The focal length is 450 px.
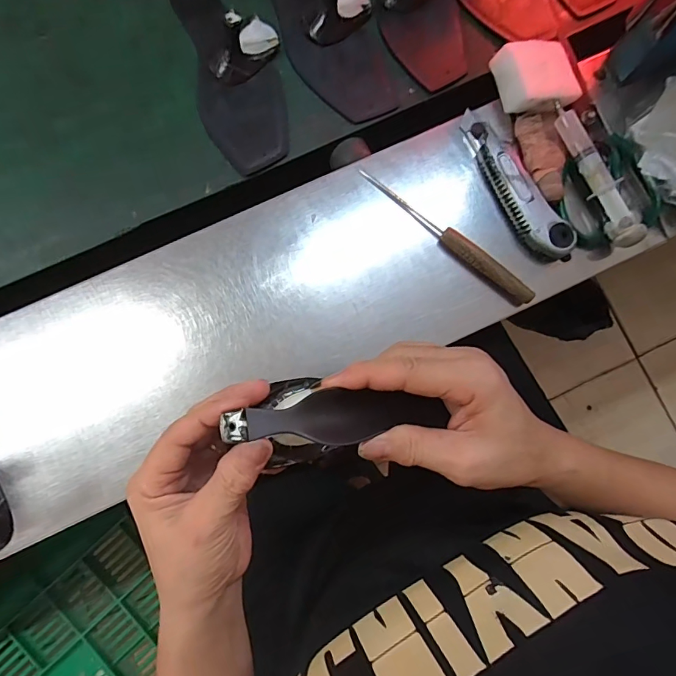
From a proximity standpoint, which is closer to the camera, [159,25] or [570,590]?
[570,590]

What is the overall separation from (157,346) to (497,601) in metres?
0.33

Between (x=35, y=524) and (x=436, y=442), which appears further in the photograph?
(x=35, y=524)

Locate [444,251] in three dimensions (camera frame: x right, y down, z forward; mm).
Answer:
(100, -81, 429)

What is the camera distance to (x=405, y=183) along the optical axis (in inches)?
17.33

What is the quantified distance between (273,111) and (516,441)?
15.66 inches

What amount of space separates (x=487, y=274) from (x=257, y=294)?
0.702ft

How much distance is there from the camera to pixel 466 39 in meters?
0.48

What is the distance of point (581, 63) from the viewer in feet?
1.57

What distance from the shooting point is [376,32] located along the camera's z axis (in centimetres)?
48.4

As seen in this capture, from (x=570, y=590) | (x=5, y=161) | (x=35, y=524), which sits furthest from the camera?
(x=5, y=161)

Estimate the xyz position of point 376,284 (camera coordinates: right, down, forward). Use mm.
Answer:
(36, -49, 419)

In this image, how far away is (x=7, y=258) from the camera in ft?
1.40

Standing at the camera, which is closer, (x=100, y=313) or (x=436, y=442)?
(x=436, y=442)

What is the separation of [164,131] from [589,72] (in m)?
0.44

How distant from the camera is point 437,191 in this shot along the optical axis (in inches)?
17.26

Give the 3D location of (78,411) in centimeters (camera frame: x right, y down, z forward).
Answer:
(-23.0, 6.6, 38.9)

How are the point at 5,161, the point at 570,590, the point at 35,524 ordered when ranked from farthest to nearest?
the point at 5,161
the point at 35,524
the point at 570,590

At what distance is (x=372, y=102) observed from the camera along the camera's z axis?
470mm

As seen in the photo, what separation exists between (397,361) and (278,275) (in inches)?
7.97

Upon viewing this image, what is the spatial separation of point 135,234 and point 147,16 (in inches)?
9.37

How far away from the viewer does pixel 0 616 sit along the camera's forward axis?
0.56 meters

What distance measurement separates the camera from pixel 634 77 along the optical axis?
1.497 feet
